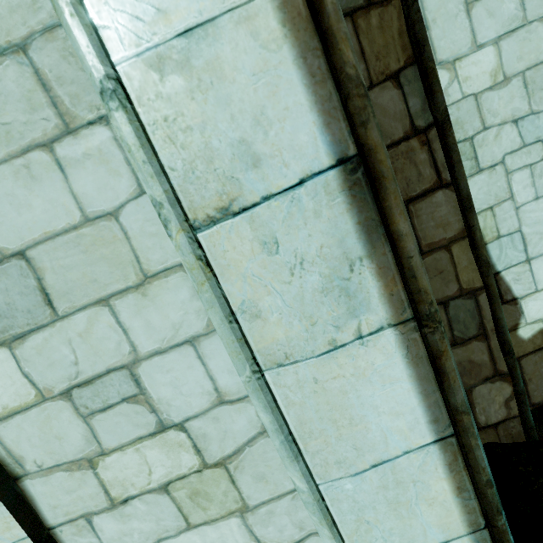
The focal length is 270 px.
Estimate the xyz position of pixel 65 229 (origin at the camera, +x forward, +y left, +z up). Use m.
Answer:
(1.17, 0.89, 0.18)

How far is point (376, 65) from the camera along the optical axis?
1702 mm

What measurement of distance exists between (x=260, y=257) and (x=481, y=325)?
206cm

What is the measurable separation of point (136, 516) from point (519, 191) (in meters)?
3.87

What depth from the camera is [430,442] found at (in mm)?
1036

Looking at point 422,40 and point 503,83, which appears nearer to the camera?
point 422,40

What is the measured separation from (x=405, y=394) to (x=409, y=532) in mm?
639

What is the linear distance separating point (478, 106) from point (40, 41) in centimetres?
312

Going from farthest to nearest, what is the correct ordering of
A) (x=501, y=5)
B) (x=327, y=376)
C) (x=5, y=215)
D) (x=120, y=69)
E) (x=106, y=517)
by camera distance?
(x=501, y=5), (x=106, y=517), (x=5, y=215), (x=327, y=376), (x=120, y=69)

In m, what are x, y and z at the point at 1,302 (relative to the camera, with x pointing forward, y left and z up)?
(1.22, 1.21, -0.14)

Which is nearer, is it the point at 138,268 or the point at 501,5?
the point at 138,268

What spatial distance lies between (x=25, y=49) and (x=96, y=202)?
0.60m

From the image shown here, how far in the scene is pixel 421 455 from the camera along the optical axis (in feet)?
3.43

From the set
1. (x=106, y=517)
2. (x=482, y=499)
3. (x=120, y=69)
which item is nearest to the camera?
(x=120, y=69)

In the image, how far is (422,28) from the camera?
64.8 inches

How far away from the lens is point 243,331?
3.05 feet

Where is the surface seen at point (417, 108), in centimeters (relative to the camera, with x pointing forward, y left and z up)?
(175, -94, 106)

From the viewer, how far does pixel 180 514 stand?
4.82 ft

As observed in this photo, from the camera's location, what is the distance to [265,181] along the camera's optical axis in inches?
33.1

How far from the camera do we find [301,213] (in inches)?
33.9

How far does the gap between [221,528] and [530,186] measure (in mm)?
3658

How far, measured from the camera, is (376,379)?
98 cm
